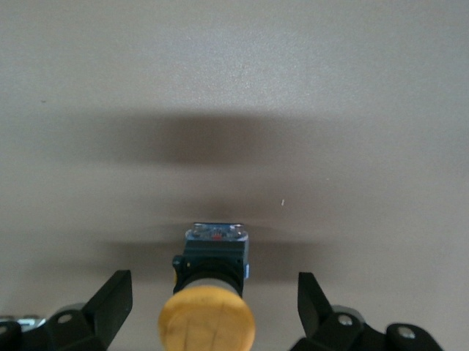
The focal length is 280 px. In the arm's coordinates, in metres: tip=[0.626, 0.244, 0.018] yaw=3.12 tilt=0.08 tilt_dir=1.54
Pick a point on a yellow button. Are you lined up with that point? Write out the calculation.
Yellow button: at (204, 318)
Spot straight below the gripper: (219, 261)
Error right in the picture: about -0.001 m
Error up in the picture: about 0.018 m (measured parallel to the ground, though from here the point appears below the landing spot)
Picture right, in the arm's axes = (cos(yaw), sin(yaw)) = (cos(3.12), sin(3.12)) = (-1.000, 0.022)
Picture up, in the arm's axes = (-sin(yaw), cos(yaw)) = (-0.022, -1.000)
Move = error right * picture right + error up * picture up = -0.001 * (-1.000, 0.022) + 0.018 * (-0.022, -1.000) = (0.001, -0.018) m
Goal = tip + move = (0.626, 0.244) + (0.001, -0.018) = (0.627, 0.226) m
Length of the move = sqrt(0.001^2 + (-0.018)^2) = 0.018 m
Lined up (within 0.02 m)? 0.018 < 0.02, so yes
